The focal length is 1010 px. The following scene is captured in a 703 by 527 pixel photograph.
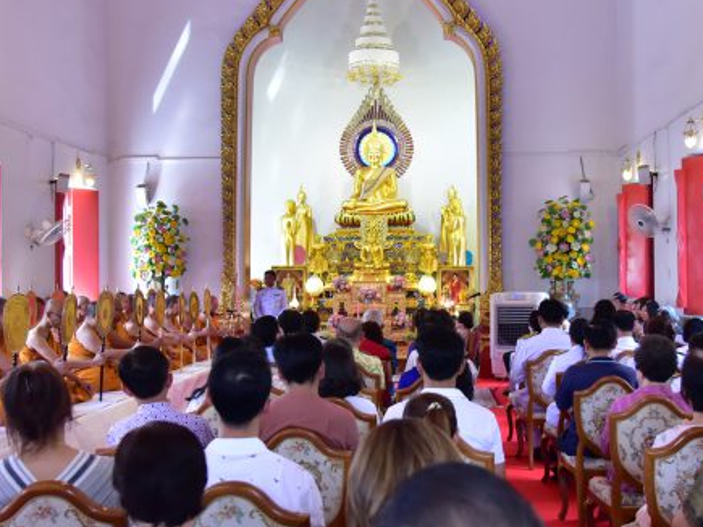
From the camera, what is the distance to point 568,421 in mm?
5466

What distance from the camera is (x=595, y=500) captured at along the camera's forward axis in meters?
4.97

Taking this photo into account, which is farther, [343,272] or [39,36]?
[343,272]

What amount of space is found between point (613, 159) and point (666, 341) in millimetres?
9613

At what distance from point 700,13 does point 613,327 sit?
536 cm

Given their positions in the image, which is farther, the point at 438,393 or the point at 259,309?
the point at 259,309

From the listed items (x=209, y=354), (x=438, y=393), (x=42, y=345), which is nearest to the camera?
(x=438, y=393)

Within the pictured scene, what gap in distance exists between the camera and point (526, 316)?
11390mm

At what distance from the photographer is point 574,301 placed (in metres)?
13.1

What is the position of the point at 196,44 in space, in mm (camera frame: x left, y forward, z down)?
(2142, 14007, -3032)

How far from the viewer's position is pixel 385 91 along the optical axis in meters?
15.7

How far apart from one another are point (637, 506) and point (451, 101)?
38.4 feet

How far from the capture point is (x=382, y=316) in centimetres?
1165

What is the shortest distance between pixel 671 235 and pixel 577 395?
260 inches

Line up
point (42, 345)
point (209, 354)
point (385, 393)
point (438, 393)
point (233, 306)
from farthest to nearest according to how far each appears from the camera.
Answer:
point (233, 306) → point (209, 354) → point (42, 345) → point (385, 393) → point (438, 393)

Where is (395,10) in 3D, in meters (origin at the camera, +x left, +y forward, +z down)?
(-0.67, 15.42, -3.89)

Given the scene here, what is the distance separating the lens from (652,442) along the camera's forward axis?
4122 millimetres

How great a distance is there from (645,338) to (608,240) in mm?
9273

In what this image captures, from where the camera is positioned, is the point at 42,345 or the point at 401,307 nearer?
the point at 42,345

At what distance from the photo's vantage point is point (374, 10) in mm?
14420

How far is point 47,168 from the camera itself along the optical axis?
12.0m

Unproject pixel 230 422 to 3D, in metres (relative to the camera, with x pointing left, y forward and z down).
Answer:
(0.38, 3.22, 0.51)

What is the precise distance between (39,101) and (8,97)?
88cm
